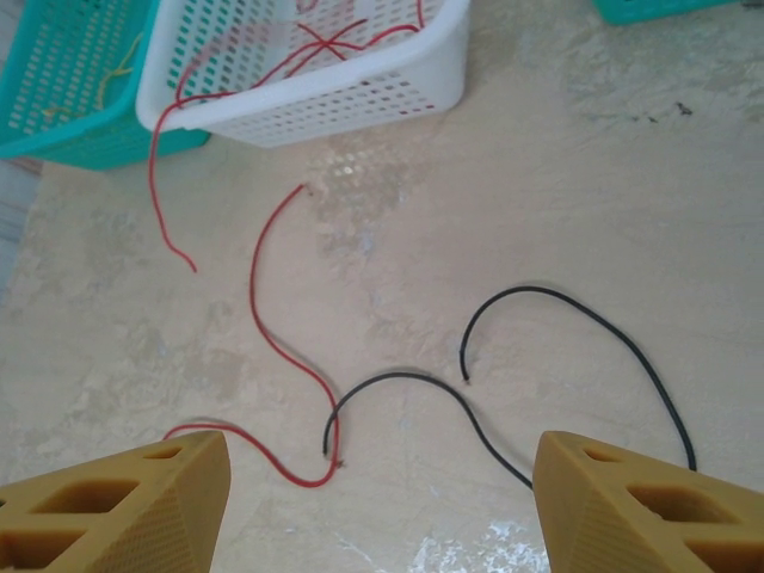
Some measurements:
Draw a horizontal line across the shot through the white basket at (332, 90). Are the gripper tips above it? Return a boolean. False.
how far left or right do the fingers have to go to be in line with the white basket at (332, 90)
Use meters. Left: 0.030 m.
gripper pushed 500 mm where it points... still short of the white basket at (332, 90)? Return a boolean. False
